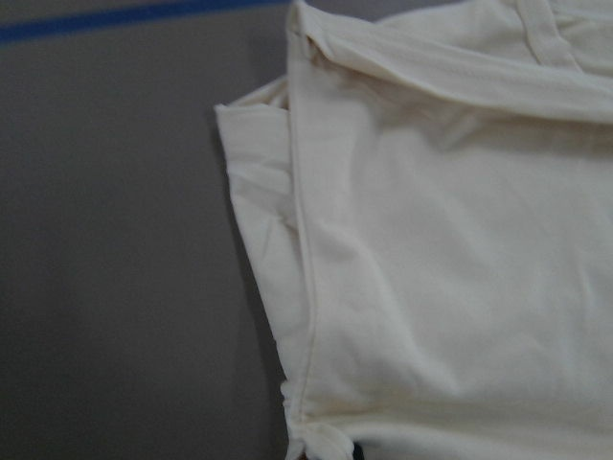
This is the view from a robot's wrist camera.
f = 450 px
The point at 199,218 appears at a camera distance of 22 centimetres.
The camera's distance to the point at 283,262 comes out to 20 centimetres.
The camera is separated from the point at 289,404 by 19 centimetres.
